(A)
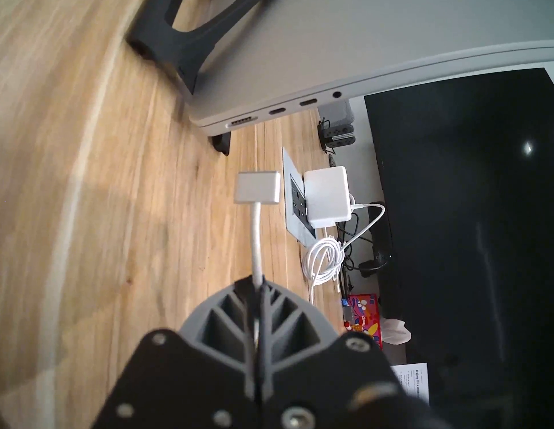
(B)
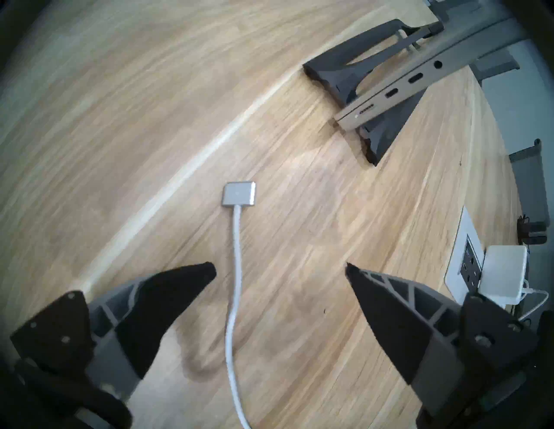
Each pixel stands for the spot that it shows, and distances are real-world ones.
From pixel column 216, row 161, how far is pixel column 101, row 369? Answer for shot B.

0.104 m

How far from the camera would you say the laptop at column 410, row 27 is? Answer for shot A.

0.111 m

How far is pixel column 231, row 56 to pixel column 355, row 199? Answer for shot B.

0.135 m

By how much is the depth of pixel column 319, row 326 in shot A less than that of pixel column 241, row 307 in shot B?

0.032 m

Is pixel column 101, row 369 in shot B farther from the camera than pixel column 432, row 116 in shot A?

nope

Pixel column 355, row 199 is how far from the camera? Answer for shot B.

0.162 m

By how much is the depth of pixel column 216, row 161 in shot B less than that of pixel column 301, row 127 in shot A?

0.472 m

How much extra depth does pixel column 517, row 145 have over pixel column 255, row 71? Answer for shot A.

0.893 m

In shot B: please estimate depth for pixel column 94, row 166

0.091 m

